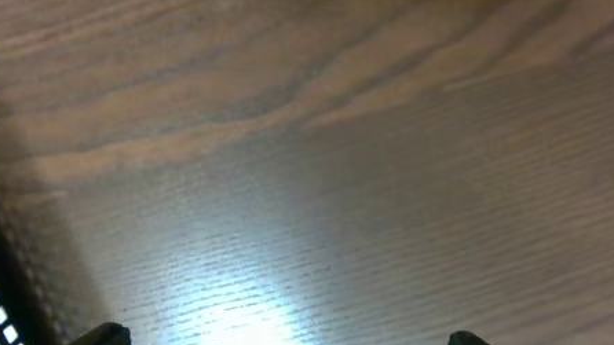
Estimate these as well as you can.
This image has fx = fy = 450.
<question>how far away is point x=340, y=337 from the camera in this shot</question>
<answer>approx. 26.5 cm</answer>
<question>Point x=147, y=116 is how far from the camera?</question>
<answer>approx. 24.2 cm</answer>
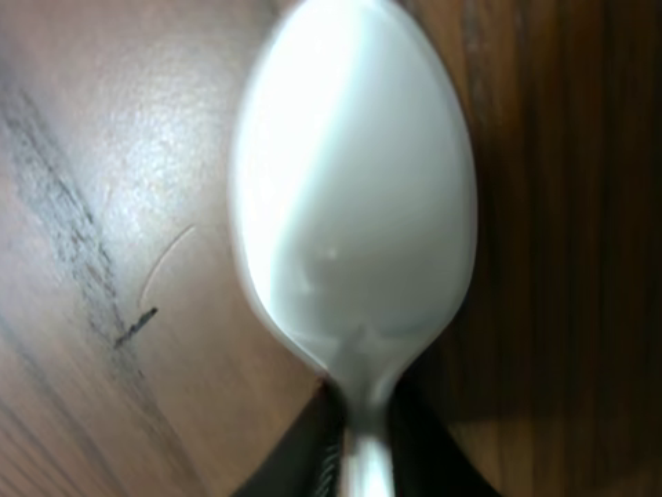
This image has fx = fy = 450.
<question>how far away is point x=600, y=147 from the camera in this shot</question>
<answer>approx. 6.5 cm</answer>
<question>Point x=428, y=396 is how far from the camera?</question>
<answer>approx. 9.2 cm</answer>
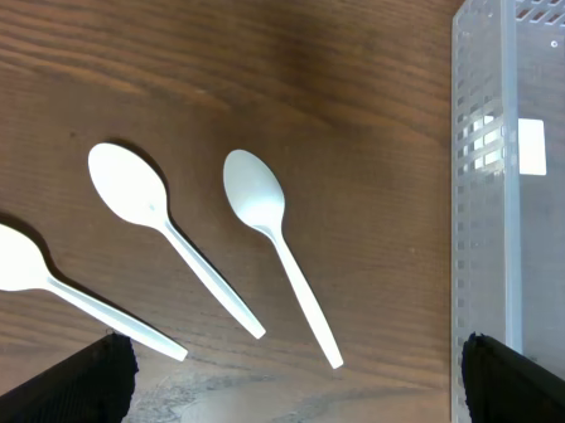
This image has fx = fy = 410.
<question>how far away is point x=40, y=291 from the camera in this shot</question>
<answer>approx. 27.5 cm</answer>
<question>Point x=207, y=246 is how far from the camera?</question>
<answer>approx. 28.9 cm</answer>
